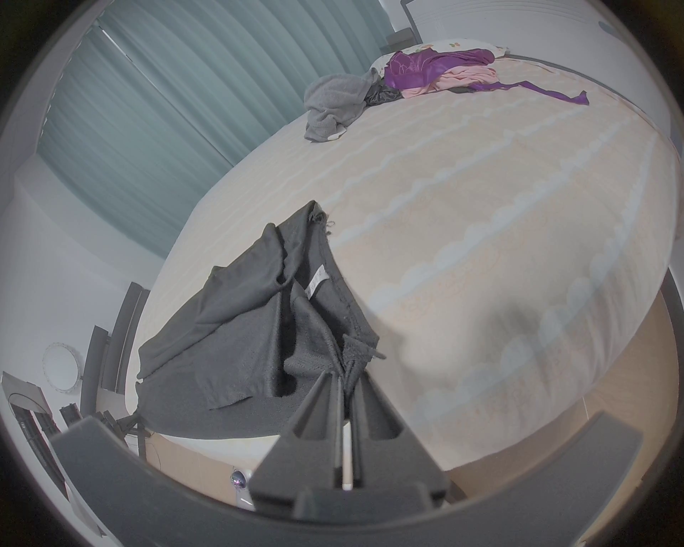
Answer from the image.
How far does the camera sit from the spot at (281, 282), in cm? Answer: 17
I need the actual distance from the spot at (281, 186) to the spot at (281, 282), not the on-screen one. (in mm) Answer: 247
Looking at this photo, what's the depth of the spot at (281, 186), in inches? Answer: 13
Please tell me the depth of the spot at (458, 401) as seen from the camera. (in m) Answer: 0.08
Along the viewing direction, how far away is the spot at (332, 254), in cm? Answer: 17
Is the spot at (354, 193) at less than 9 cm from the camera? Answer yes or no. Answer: No
